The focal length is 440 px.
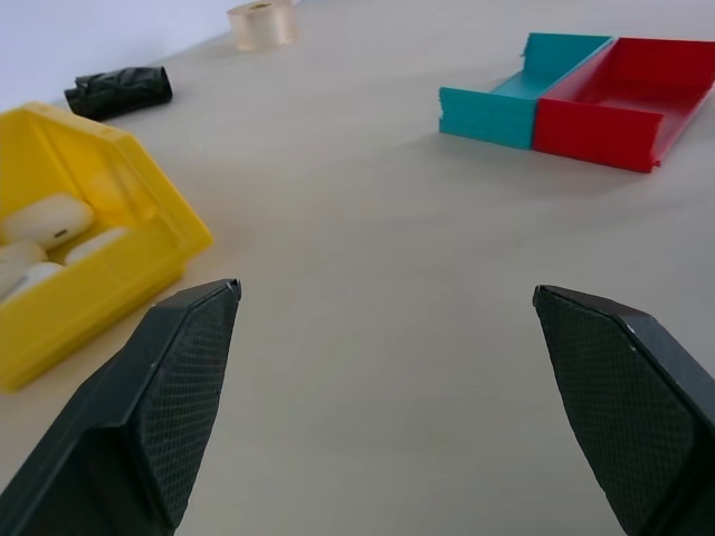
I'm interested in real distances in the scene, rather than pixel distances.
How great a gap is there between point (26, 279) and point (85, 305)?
0.053 meters

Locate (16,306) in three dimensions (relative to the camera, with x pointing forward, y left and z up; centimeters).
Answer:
(20.2, 15.9, -1.7)

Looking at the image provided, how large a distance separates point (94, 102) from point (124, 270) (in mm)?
401

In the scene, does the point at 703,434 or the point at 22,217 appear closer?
the point at 703,434

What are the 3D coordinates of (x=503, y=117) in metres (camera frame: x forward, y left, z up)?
(0.296, -0.099, 0.103)

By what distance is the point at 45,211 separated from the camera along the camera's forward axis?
0.285 meters

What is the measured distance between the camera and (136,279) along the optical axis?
0.218 metres

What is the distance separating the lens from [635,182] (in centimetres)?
24.9

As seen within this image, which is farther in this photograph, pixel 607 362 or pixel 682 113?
pixel 682 113

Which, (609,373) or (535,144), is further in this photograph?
(535,144)

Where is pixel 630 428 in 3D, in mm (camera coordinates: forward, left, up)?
(68, -43, -25)

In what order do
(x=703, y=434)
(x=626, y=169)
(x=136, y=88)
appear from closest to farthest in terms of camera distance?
1. (x=703, y=434)
2. (x=626, y=169)
3. (x=136, y=88)

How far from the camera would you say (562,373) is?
0.294 ft

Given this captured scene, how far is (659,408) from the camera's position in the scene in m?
0.063

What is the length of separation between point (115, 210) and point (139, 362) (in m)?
0.255

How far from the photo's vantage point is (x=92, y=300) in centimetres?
21.1

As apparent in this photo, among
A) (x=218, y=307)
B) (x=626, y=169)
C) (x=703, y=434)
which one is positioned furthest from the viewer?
(x=626, y=169)

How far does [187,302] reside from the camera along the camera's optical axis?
3.06 inches

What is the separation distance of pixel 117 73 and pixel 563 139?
51.0 cm

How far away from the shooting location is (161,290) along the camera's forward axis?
9.29 inches

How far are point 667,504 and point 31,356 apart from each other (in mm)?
236

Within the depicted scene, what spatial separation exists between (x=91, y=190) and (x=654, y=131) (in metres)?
0.350

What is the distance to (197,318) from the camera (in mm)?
74
